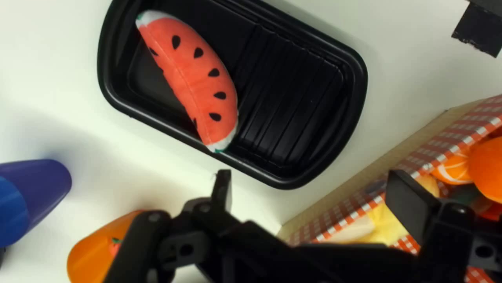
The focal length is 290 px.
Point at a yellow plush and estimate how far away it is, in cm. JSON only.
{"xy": [386, 228], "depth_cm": 26.2}
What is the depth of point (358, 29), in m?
0.288
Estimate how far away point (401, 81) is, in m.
0.296
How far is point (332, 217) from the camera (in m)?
0.248
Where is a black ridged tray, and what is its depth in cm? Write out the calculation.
Position in the image: (292, 101)
Endpoints: (106, 14), (351, 135)
Apparent size = √((351 − 106)² + (135 − 14)²) = 273 px
Actual size ≈ 25.9 cm
Depth = focal length × actual size / apparent size = 290 × 25.9 / 273 = 27.5 cm
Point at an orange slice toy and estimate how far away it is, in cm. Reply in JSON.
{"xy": [452, 169], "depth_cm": 26.0}
